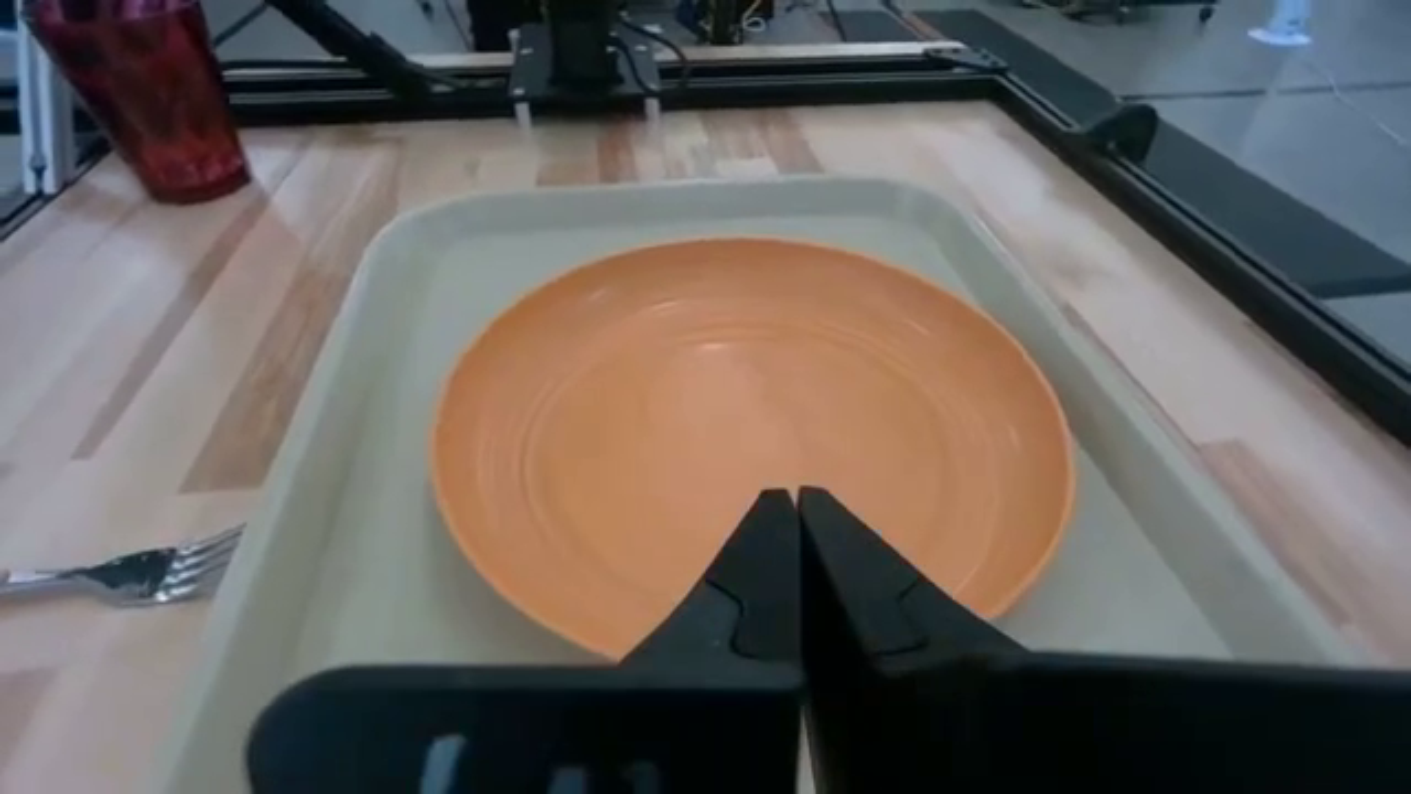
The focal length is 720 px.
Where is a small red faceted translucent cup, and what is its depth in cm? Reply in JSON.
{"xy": [124, 45], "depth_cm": 42.5}
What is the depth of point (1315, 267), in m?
2.128
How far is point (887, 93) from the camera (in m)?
0.632
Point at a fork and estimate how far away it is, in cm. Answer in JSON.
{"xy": [168, 574], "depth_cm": 26.8}
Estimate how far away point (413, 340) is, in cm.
37.6
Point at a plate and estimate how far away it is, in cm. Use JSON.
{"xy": [717, 371], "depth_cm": 35.1}
